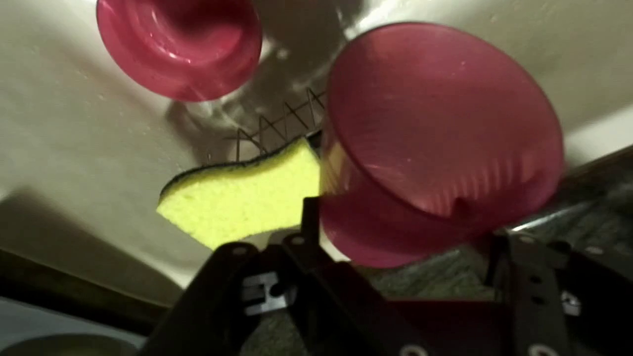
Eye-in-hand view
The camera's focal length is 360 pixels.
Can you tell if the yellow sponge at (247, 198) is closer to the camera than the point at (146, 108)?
yes
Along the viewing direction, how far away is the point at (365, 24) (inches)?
~13.2 inches
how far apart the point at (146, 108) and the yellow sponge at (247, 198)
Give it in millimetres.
~151 millimetres
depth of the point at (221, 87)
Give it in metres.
~0.329 metres
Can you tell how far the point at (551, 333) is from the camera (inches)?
~2.9 inches
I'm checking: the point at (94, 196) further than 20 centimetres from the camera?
yes
